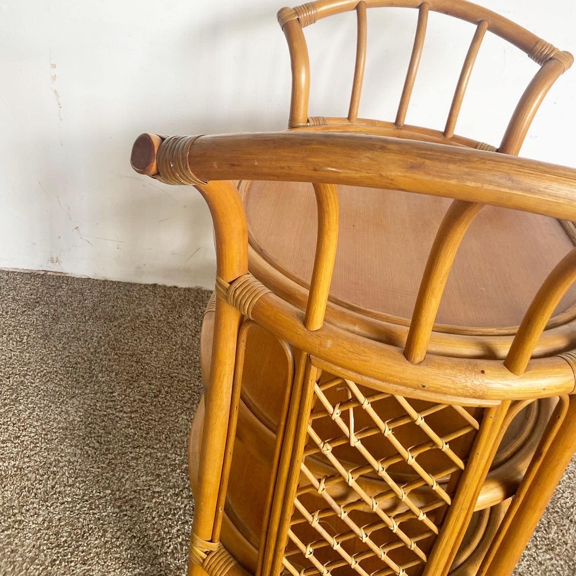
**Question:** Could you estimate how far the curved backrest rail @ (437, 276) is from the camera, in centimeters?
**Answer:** 65.6

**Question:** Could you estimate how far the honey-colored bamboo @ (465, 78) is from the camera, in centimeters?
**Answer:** 123.0

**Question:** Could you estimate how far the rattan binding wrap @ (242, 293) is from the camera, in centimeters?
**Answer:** 75.3

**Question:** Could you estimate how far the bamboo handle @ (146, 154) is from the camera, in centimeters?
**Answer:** 66.1

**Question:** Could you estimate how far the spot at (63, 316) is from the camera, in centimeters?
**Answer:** 171.5

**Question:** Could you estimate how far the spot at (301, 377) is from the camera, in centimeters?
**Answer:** 73.7

